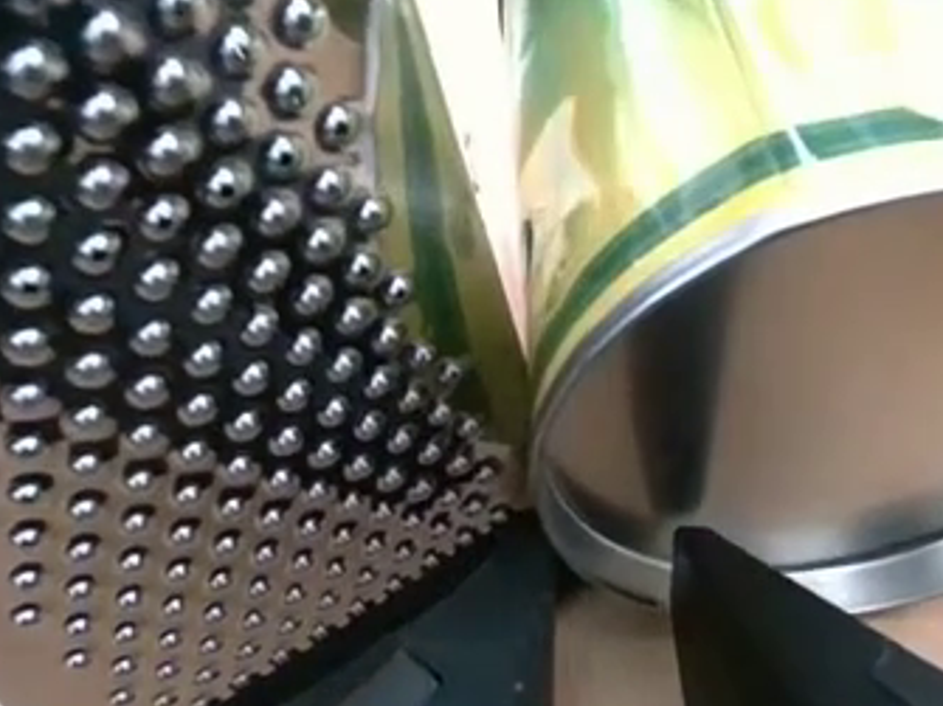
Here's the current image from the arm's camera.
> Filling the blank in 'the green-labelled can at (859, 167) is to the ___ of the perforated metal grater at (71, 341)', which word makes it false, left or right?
left
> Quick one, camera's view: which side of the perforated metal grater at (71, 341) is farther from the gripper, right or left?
left
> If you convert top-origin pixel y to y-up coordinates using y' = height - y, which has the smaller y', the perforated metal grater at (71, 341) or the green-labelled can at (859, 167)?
the perforated metal grater
